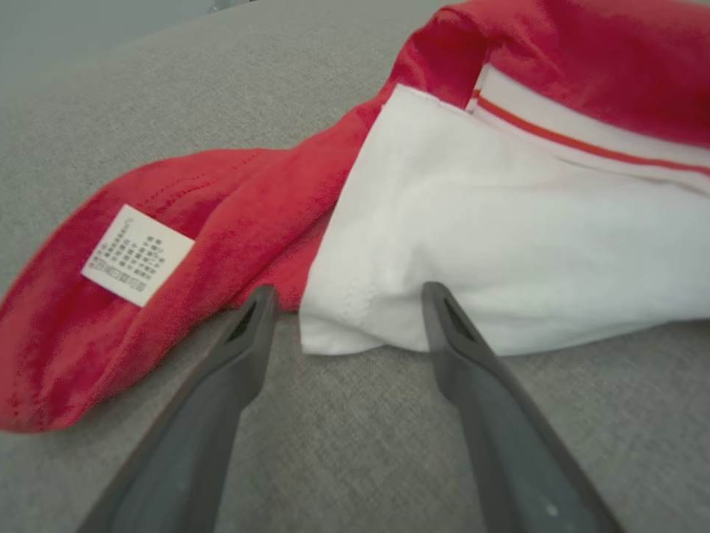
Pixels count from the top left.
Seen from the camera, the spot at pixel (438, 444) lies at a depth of 10.4 cm.
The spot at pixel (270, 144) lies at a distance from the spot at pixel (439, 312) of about 14.9 cm.
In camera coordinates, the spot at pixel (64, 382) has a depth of 10.1 cm.
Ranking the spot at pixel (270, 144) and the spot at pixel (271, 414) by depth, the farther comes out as the spot at pixel (270, 144).
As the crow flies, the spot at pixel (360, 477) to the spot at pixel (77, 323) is 9.9 cm.
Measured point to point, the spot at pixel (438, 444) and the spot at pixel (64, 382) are 11.0 cm apart.
